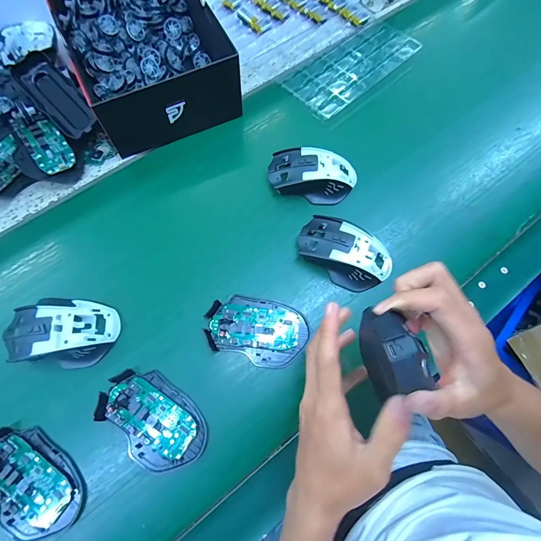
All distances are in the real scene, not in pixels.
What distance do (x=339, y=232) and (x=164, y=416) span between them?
0.280 metres

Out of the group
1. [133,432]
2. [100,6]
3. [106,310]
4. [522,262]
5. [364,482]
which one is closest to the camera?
[364,482]

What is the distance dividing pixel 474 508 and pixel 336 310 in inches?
11.78

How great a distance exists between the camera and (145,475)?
1.014 feet

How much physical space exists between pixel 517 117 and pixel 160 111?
523mm

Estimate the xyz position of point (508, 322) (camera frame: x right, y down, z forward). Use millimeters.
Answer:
(525, 115, 705)

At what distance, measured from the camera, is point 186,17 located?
19.46 inches

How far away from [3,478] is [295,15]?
739 millimetres

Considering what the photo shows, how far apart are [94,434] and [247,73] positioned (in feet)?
1.742

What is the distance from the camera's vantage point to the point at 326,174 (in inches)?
16.13

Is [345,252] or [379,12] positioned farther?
[379,12]

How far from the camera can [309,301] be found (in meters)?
0.382

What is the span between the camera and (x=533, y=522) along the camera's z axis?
0.325m

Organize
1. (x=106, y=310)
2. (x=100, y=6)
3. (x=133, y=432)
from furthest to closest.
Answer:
(x=100, y=6) → (x=106, y=310) → (x=133, y=432)

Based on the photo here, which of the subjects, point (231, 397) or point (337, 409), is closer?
point (337, 409)

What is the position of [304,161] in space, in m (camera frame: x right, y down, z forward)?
(0.043, -0.136, 0.408)

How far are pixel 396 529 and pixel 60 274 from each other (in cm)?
48.3

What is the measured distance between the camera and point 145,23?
1.588ft

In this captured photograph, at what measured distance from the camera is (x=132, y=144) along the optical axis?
420 millimetres

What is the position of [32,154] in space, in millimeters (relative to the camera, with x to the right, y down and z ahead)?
(-302, -146, 406)

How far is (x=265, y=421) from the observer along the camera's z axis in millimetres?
336

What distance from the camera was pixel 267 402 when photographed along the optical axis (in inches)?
13.42

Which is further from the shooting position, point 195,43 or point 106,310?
point 195,43
